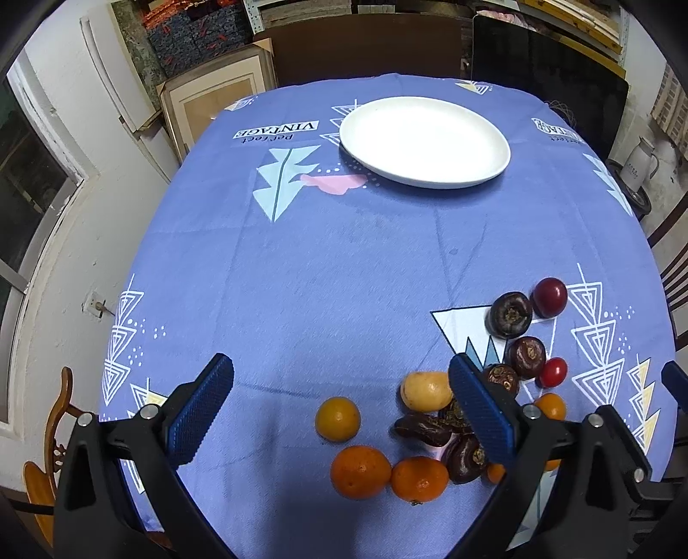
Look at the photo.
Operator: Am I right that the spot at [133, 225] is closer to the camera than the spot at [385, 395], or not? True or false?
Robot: False
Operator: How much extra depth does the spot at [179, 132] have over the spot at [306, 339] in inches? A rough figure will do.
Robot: 31 in
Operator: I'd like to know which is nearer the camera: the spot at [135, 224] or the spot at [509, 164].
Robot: The spot at [509, 164]
